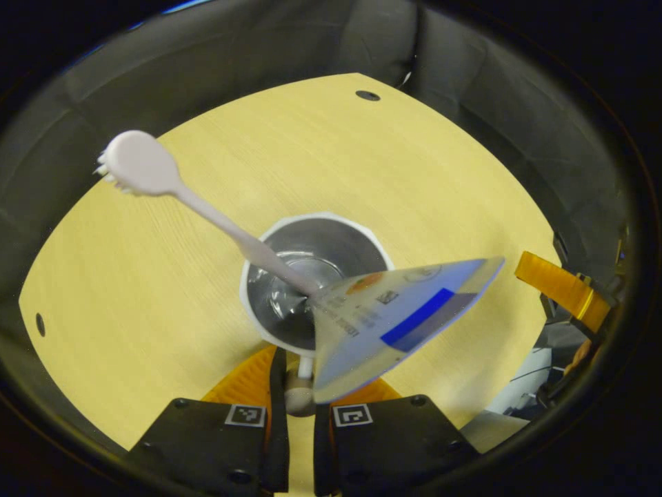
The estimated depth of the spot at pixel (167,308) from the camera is 20cm.
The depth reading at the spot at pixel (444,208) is 30cm.
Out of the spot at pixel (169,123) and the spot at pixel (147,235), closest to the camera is the spot at pixel (147,235).
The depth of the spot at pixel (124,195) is 24cm.
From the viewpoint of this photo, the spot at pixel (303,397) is 9cm away.
